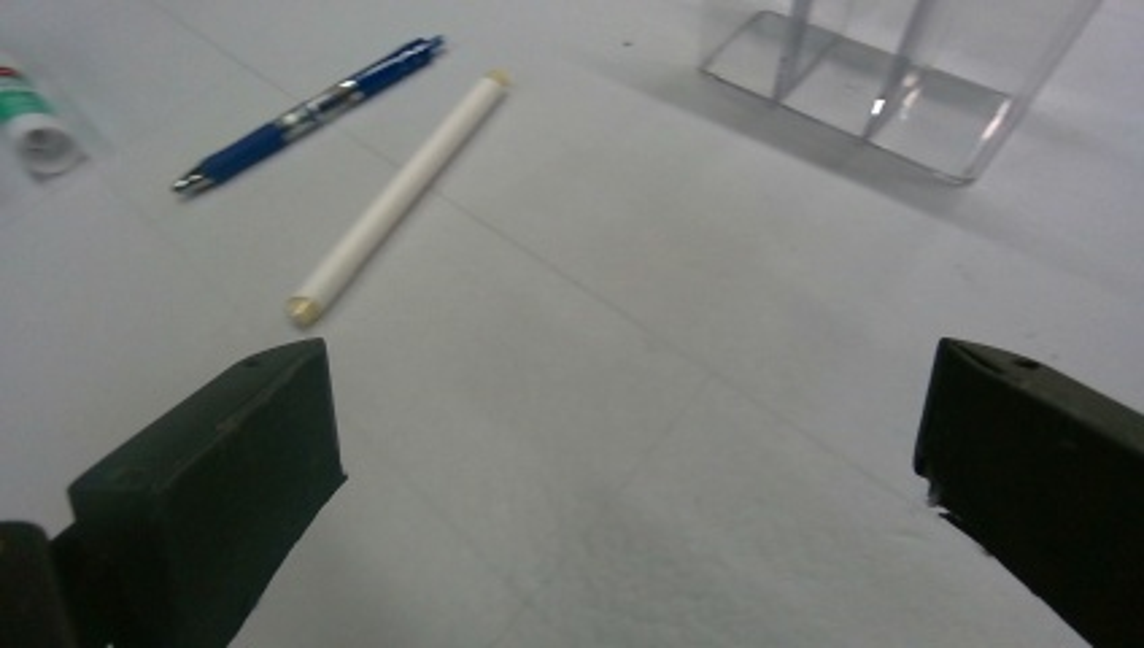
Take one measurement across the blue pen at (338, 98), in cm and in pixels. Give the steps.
Physical size ≈ 14.7 cm
Edges: (177, 191), (442, 39)
Size in pixels = √((442 - 177)² + (191 - 39)²) = 305 px
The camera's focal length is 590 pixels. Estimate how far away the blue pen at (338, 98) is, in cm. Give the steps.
Distance = focal length × physical size / size in pixels = 590 × 14.7 / 305 = 28.4 cm
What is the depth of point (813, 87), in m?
0.26
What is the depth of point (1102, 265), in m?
0.20
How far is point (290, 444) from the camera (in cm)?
7.5
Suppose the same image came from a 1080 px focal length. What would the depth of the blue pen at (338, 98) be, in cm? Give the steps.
Distance = focal length × physical size / size in pixels = 1080 × 14.7 / 305 = 52.1 cm
